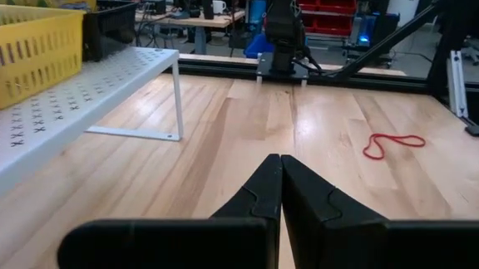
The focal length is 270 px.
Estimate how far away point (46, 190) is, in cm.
31.1
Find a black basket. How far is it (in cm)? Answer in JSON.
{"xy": [107, 23], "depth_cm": 29.0}
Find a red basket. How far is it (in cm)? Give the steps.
Pixel: (334, 25)
Edges: (316, 26), (351, 26)
Apparent span = 351 - 316 = 35 px
Actual span ≈ 47.3 cm
Distance from the camera = focal length × actual span / apparent span = 270 × 47.3 / 35 = 364.9 cm
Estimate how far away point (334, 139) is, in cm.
43.9
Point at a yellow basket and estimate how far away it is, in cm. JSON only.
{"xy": [35, 37], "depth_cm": 20.1}
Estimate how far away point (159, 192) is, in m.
0.317
